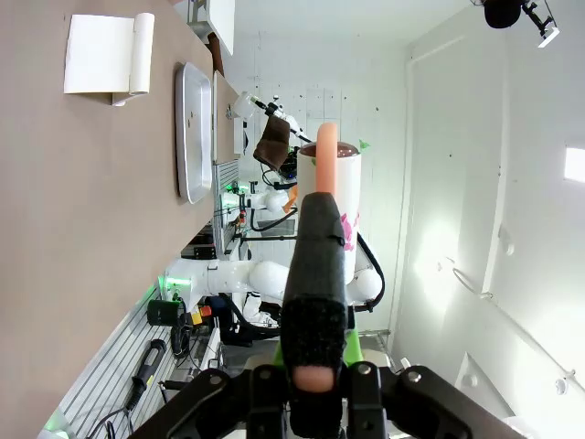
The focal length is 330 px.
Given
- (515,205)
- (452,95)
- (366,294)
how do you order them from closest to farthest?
(366,294) → (515,205) → (452,95)

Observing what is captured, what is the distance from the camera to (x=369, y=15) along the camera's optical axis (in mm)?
2814

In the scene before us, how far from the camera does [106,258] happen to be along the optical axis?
1.404ft

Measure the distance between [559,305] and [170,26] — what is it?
218.0 centimetres

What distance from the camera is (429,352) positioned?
3099 millimetres

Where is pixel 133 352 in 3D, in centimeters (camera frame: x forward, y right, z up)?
(77.0, -42.1, -33.9)

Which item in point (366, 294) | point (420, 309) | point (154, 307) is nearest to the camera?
point (154, 307)

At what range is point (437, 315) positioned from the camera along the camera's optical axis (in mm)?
3015

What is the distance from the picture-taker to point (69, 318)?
0.32 meters

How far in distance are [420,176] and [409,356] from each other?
2113 mm

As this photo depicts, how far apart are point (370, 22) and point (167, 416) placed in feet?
12.25

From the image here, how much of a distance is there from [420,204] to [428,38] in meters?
1.85

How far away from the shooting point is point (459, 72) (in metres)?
2.49

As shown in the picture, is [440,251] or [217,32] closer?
[217,32]

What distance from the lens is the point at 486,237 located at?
7.366 feet

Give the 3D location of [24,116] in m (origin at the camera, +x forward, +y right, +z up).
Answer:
(0.238, -0.264, 0.107)

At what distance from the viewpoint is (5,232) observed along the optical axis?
8.78 inches

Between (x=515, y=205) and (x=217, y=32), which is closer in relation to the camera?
(x=217, y=32)

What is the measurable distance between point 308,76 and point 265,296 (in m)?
3.25

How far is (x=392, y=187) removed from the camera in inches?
151.49

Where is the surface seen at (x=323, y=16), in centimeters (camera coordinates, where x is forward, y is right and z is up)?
(294.8, 31.7, 214.9)

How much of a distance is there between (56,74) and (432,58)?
3561 millimetres

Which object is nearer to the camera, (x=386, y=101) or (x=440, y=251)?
(x=440, y=251)
